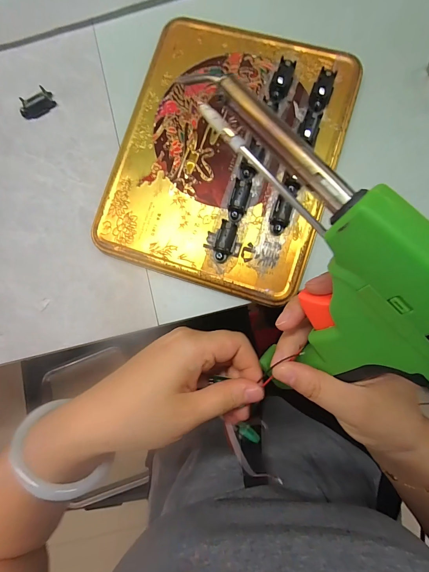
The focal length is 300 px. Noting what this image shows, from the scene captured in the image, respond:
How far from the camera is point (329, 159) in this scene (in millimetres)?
261

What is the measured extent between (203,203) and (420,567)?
11.70 inches

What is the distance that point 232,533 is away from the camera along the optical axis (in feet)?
0.693

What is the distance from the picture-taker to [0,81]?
0.310m

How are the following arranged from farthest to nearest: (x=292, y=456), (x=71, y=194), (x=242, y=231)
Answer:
(x=292, y=456) > (x=71, y=194) > (x=242, y=231)

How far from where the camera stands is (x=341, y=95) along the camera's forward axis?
0.870 ft

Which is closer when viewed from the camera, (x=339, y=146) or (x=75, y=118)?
(x=339, y=146)

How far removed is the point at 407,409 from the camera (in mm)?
174

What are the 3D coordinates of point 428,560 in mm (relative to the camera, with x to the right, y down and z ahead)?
(137, 176, 191)

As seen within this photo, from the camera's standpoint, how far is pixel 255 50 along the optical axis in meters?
0.275

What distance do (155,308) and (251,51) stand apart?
25.2 cm

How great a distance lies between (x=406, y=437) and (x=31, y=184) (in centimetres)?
37.3

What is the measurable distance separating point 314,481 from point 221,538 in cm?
14.6

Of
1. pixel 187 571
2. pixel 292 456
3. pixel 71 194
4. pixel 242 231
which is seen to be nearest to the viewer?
pixel 187 571

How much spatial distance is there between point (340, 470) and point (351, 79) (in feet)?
1.292

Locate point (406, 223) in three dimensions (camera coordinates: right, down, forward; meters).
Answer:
(0.072, -0.023, 0.112)

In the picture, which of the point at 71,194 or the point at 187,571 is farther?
the point at 71,194

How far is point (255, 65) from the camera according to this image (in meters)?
0.273

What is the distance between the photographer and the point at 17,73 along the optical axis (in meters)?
0.310

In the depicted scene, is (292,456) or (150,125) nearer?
(150,125)

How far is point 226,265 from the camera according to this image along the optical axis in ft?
0.853

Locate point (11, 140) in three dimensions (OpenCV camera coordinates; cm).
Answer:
(-20.5, -14.7, 30.2)

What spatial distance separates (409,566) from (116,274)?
0.301 metres
